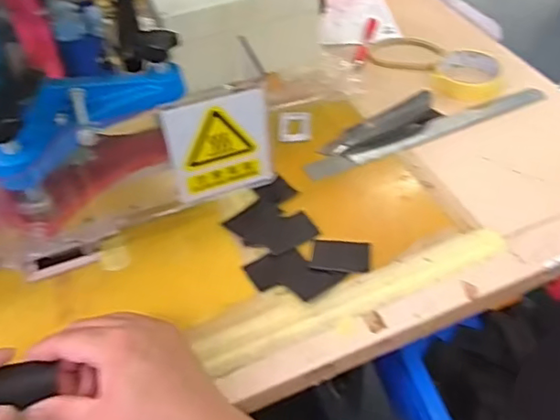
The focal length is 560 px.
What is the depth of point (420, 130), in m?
0.662
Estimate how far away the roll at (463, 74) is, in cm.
72.9
